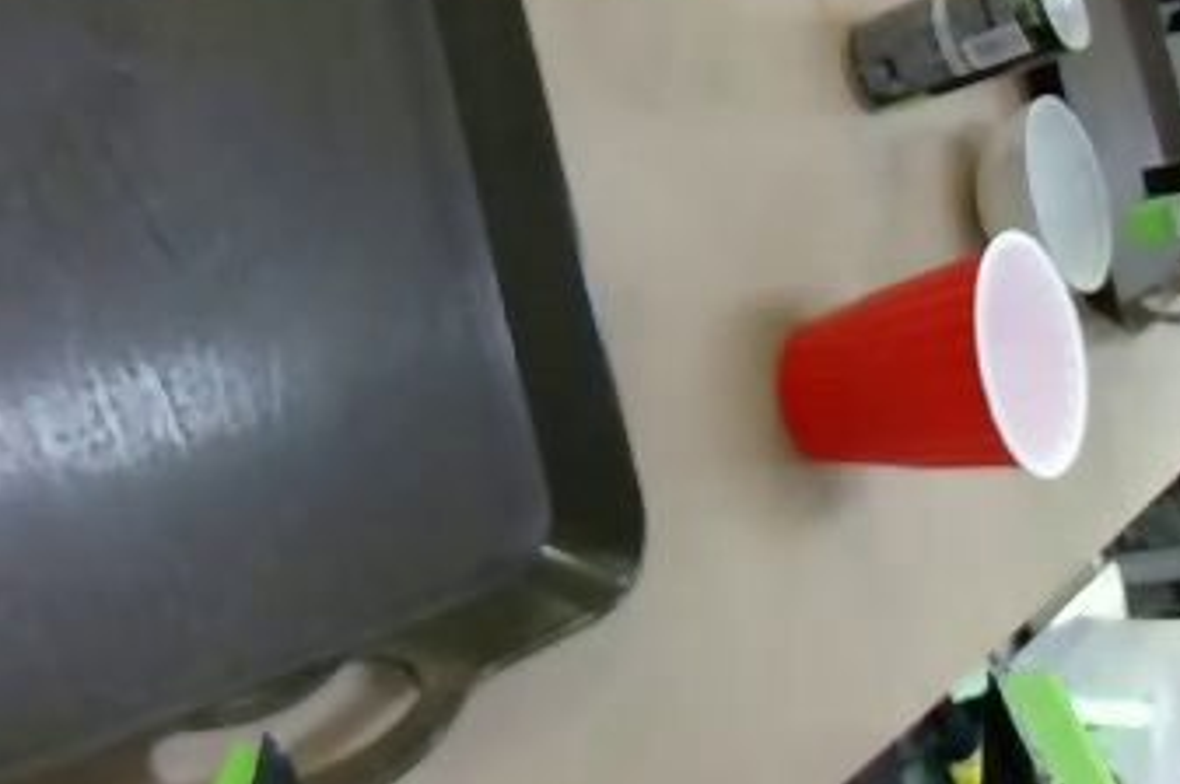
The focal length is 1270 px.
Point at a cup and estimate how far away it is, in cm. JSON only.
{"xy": [957, 365], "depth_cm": 45.5}
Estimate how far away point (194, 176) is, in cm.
35.9
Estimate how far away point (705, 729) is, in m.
0.462
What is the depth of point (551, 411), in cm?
43.1
